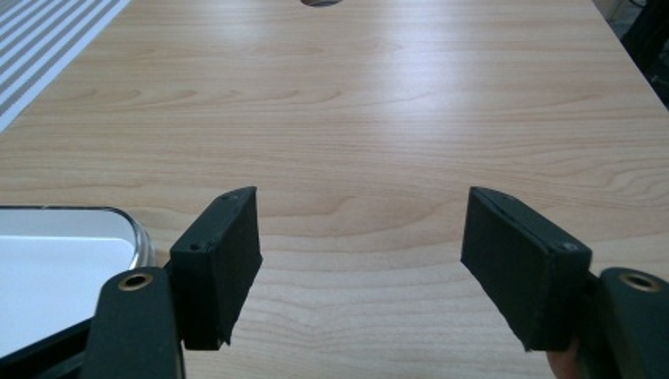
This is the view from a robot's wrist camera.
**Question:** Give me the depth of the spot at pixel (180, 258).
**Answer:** approximately 6.7 centimetres

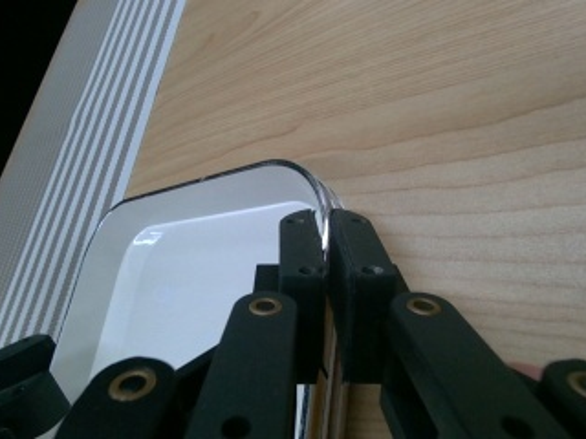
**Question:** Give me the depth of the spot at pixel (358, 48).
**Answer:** approximately 17.9 centimetres

